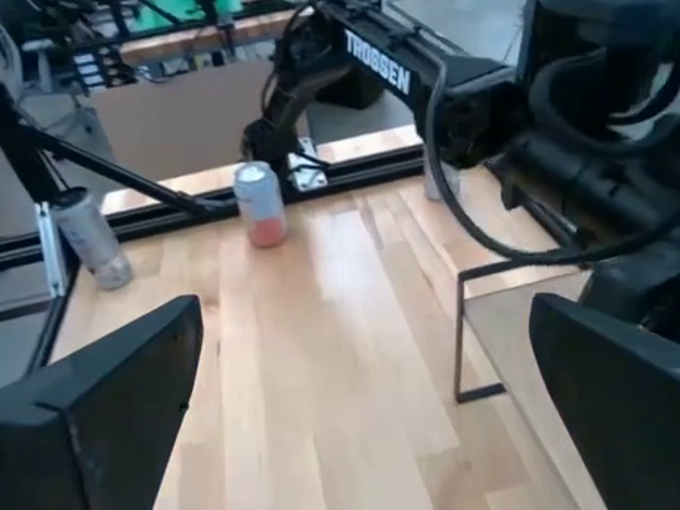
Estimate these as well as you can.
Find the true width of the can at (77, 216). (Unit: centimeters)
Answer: 5.5
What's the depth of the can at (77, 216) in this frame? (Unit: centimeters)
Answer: 64.5
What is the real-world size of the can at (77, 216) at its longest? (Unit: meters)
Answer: 0.160
